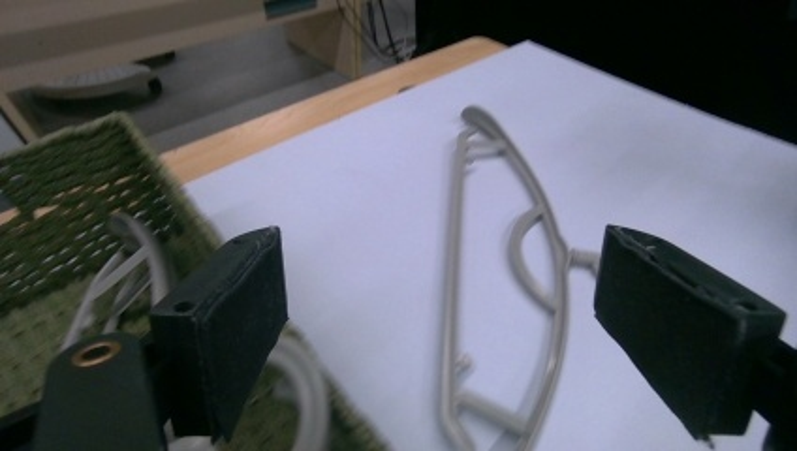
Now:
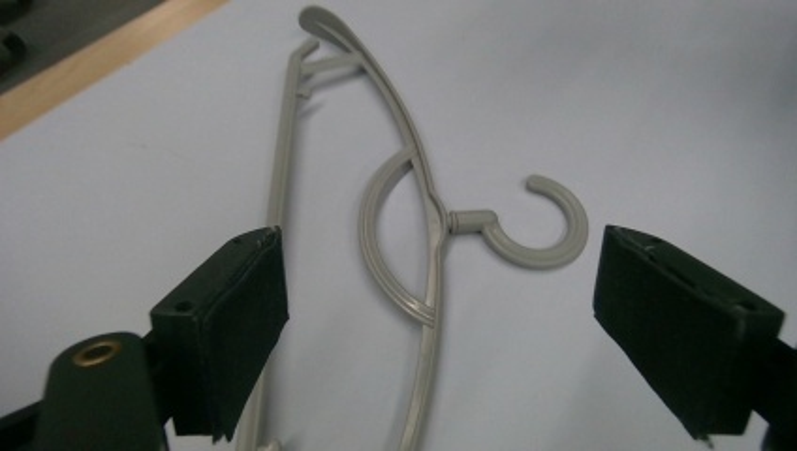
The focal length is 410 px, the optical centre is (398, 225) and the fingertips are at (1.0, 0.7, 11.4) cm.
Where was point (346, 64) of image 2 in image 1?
[491, 147]
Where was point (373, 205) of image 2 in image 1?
[517, 236]
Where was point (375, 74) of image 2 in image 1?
[514, 155]
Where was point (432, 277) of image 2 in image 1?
[559, 285]
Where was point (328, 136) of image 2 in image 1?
[482, 190]
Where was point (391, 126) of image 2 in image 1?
[526, 192]
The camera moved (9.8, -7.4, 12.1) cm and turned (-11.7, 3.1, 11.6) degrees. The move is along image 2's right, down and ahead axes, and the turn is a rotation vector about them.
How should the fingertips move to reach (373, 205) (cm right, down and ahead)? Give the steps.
Same point in image 1: (517, 236)
Lens distortion: small
Corrected for the turn = (517, 236) rotated by (11.7, -3.1, -11.6) degrees = (487, 130)
Disparity in x = 487 - 373 = 114 px
Pixels from centre = 487 - 398 = 89 px
Depth = (focal length * move right - pixels from centre * move ahead) / disparity = (410 * 9.8 - 89 * 12.1) / 114 = (4018 - 1076.9) / 114 = 2941.1 / 114 = 25.8 cm
Right of the camera = (x - centre x) * depth / focal length = (373 - 398) * 25.8 / 410 = -1.6 cm
Down from the camera = (y - centre y) * depth / focal length = (205 - 225) * 25.8 / 410 = -1.3 cm
Offset = (right, down, depth) - fingertips = (-1.6, -1.3, 25.8) - (1.0, 0.7, 11.4) = (-2.6, -2.0, 14.4) cm
Would closing now pinch that exact spot? no
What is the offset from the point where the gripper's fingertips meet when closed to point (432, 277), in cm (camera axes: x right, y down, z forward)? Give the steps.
Same point in image 1: (559, 285)
Lens distortion: small
Corrected for the turn = (559, 285) rotated by (11.7, -3.1, -11.6) degrees = (534, 170)
Disparity in y = 170 - 277 = -107 px
Pixels from centre = 170 - 225 = -55 px
Depth = (focal length * move down - pixels from centre * move ahead) / disparity = (410 * (-7.4) - (-55) * 12.1) / (-107) = (-3034 - (-665.5)) / (-107) = -2368.5 / (-107) = 22.1 cm
Right of the camera = (x - centre x) * depth / focal length = (432 - 398) * 22.1 / 410 = 1.8 cm
Down from the camera = (y - centre y) * depth / focal length = (277 - 225) * 22.1 / 410 = 2.8 cm
Offset = (right, down, depth) - fingertips = (1.8, 2.8, 22.1) - (1.0, 0.7, 11.4) = (0.8, 2.1, 10.7) cm
Would closing now pinch that exact spot? no
